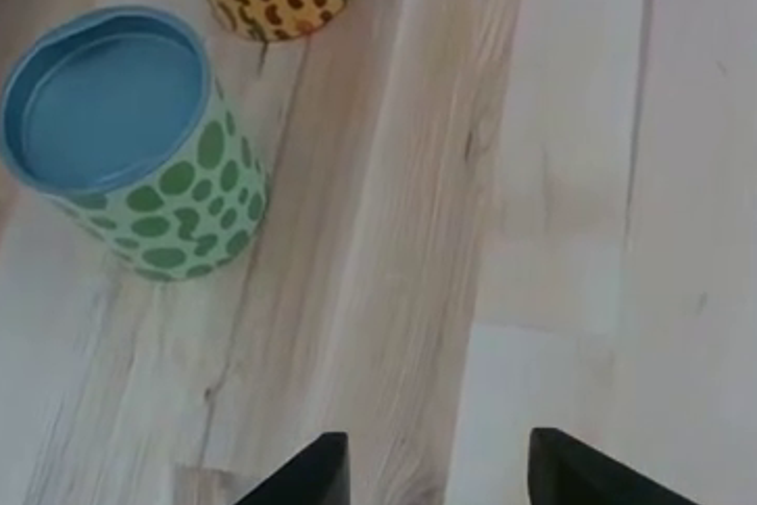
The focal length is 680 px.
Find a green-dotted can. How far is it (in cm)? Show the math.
Location: (121, 136)
Edge pixels: (64, 25), (189, 275)
Size in pixels = sqrt((189 - 64)**2 + (275 - 25)**2) = 280 px
True size ~ 8.2 cm
Distance = focal length * true size / size in pixels = 680 * 8.2 / 280 = 19.9 cm
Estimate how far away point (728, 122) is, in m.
0.222
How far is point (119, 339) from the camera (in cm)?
22.9
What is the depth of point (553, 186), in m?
0.224
